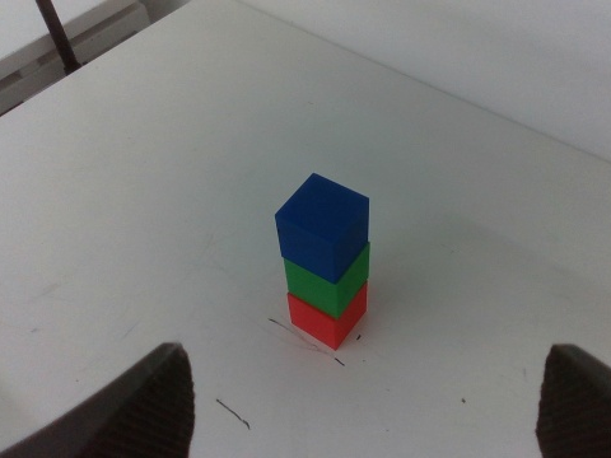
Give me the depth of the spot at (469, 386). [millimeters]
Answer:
approx. 480 millimeters
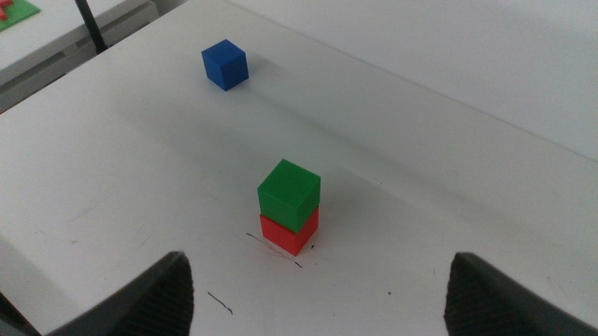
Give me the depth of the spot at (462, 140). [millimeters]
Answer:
approx. 620 millimeters
